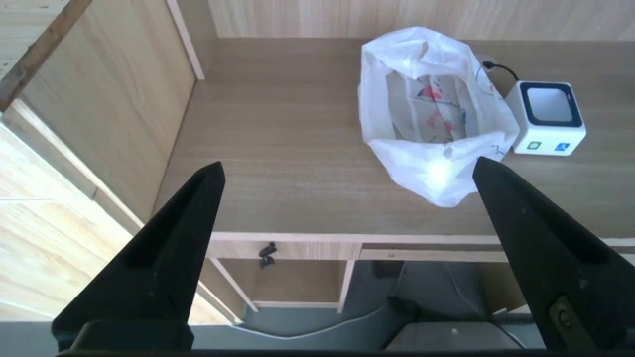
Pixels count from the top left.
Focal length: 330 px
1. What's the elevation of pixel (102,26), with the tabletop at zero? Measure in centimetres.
21.4 cm.
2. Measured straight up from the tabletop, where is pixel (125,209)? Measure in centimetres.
5.3 cm.
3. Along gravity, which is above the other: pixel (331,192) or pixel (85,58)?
Pixel (85,58).
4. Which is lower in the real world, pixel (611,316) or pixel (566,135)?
Pixel (566,135).
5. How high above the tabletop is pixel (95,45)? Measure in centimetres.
20.9 cm.
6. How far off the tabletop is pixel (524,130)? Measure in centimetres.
4.4 cm.
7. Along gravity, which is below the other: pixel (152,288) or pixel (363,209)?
Pixel (363,209).
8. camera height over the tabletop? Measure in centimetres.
42.9 cm.
